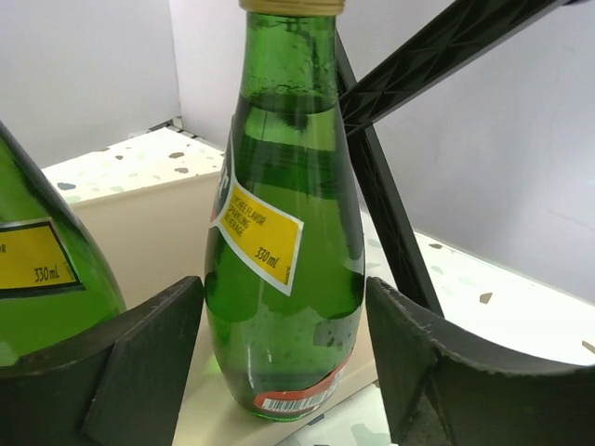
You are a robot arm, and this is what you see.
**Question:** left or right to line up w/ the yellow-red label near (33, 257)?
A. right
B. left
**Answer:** B. left

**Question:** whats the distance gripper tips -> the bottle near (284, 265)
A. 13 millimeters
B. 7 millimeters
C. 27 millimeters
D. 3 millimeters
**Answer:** C. 27 millimeters

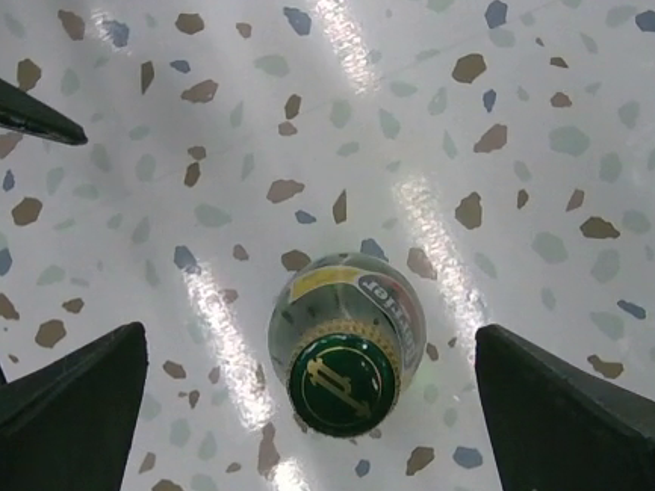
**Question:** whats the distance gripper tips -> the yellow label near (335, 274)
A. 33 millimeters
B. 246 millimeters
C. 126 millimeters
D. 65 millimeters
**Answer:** D. 65 millimeters

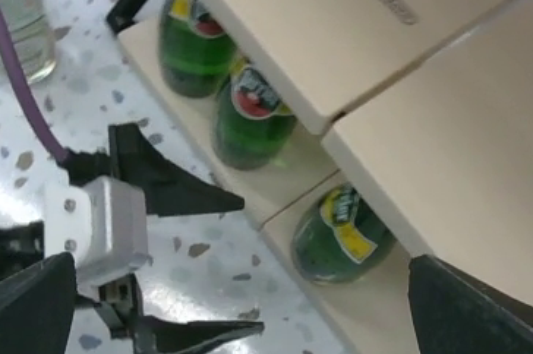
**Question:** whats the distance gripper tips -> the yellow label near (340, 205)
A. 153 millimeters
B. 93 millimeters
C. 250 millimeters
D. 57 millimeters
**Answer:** C. 250 millimeters

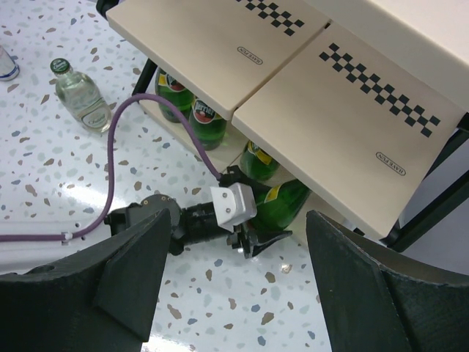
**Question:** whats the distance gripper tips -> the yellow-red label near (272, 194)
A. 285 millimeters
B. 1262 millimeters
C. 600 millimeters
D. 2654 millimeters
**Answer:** A. 285 millimeters

